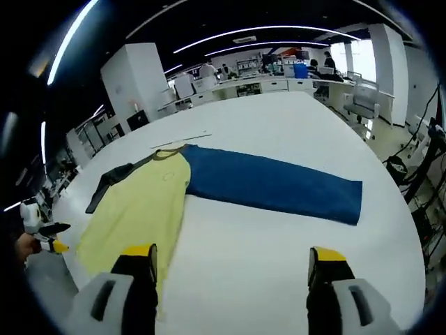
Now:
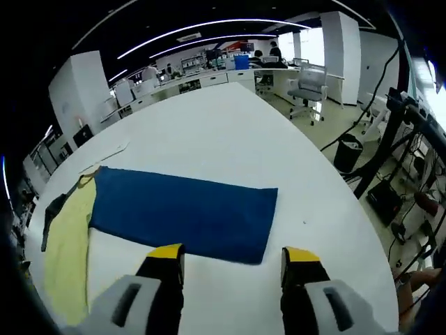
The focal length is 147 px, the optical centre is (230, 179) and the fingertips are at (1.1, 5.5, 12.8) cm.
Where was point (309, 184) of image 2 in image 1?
[376, 187]
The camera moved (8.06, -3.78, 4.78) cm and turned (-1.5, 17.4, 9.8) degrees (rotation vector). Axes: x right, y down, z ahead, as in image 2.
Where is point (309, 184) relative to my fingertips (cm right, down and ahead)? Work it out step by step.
Same point in image 1: (376, 187)
Lens distortion: too large to triangulate
Depth by eye: about 18.3 cm
Right of the camera: about 10.9 cm
Down from the camera: about 0.7 cm
From the fingertips = (right, down, depth) - fingertips = (10.9, 0.7, 18.3) - (1.1, 5.5, 12.8) = (9.8, -4.8, 5.5) cm
Between the fingers? no
